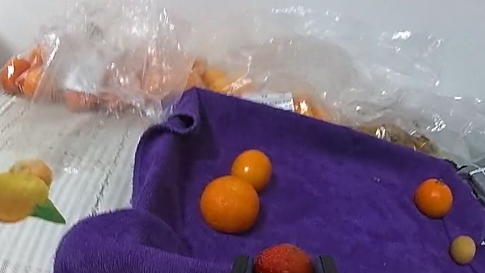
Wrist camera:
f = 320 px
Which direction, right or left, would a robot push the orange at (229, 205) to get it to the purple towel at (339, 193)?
right
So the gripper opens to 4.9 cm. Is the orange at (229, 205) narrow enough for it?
Yes
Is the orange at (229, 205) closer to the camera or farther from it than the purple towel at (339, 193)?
closer
